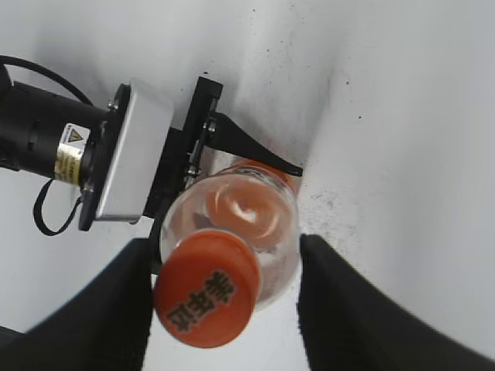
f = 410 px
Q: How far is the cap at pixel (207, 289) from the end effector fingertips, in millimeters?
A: 8
